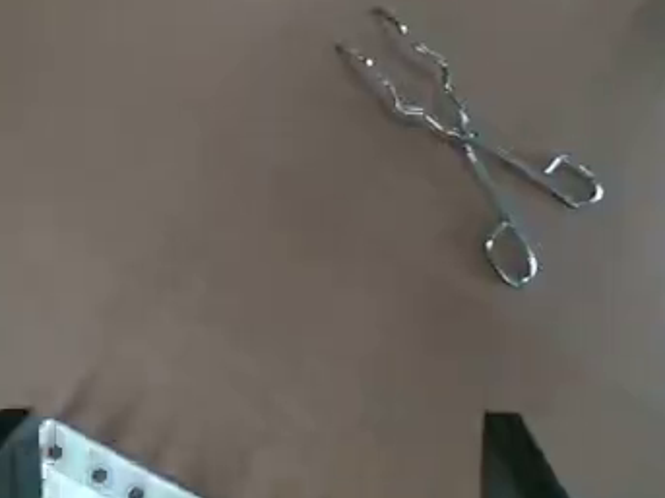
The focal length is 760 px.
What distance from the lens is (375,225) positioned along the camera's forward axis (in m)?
0.557

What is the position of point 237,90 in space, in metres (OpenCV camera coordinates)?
(-0.068, -0.115, 0.533)

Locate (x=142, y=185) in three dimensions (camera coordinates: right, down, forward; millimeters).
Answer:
(-132, -45, 518)

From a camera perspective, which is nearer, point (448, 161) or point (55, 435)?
point (55, 435)

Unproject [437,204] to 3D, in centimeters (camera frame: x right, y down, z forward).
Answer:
(7.8, -3.4, 56.8)

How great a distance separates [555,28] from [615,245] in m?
0.179

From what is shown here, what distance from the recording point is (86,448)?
500mm

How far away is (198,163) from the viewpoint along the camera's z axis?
1.728 feet

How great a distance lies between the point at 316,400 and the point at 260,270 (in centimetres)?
10.1

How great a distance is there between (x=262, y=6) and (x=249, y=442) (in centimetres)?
31.2

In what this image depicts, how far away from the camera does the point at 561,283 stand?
59.2 cm

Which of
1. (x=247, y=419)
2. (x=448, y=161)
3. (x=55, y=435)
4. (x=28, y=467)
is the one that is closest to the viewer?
(x=28, y=467)

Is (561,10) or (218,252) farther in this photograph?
(561,10)

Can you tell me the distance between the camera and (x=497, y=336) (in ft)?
1.900

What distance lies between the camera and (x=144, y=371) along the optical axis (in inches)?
20.42

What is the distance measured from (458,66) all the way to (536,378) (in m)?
0.245

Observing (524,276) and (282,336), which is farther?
(524,276)

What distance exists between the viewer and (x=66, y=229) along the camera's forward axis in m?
0.506

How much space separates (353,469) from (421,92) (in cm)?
28.1

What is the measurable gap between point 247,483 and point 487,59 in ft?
1.182

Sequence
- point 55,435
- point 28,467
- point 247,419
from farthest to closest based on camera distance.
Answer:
point 247,419
point 55,435
point 28,467

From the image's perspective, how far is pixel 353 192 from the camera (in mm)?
553

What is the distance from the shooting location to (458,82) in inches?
22.52
